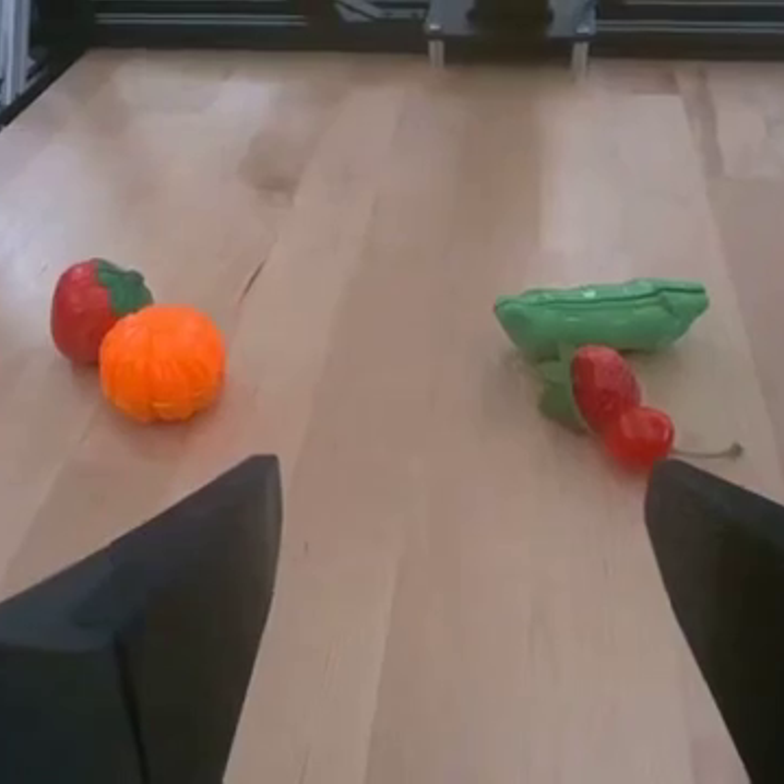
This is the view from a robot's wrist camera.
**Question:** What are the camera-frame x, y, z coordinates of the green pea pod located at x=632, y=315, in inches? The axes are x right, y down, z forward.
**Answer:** 4.1, -1.2, 12.0

